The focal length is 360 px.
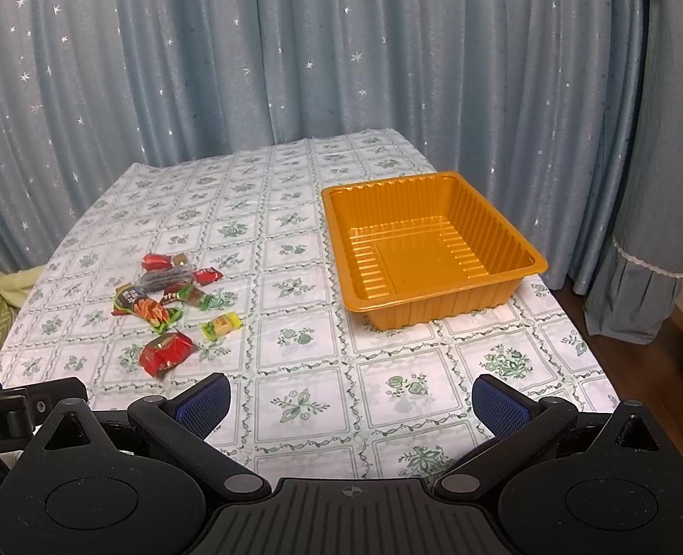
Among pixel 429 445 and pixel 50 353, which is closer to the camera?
pixel 429 445

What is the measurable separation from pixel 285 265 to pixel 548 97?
3.656ft

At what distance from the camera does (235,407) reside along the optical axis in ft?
1.090

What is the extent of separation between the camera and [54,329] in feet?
1.454

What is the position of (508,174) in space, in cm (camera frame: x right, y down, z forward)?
(57.7, -36.4, 117.2)

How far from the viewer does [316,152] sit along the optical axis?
84.9 centimetres

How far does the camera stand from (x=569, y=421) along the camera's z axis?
0.231 ft

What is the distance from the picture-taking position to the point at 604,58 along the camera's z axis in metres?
0.845

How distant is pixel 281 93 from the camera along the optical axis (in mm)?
906

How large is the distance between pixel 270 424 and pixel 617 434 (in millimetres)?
300

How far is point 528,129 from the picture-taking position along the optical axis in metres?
1.094

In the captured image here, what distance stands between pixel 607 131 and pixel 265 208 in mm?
1214

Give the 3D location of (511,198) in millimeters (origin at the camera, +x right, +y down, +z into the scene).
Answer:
(632, -299, 1268)

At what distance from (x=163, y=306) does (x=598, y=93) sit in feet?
4.524

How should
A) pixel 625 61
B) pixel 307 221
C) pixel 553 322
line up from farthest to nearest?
pixel 625 61 > pixel 307 221 > pixel 553 322

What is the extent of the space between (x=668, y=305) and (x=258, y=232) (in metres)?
1.472

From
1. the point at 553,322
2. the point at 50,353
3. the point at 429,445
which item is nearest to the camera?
the point at 429,445

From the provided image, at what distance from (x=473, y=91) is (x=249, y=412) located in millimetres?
1047

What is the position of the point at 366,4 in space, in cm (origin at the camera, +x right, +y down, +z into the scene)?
(6.1, -70.4, 76.8)

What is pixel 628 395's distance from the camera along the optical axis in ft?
3.347

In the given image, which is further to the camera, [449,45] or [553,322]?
[449,45]

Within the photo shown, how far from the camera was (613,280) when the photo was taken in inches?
44.30

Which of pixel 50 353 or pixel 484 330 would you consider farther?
pixel 50 353
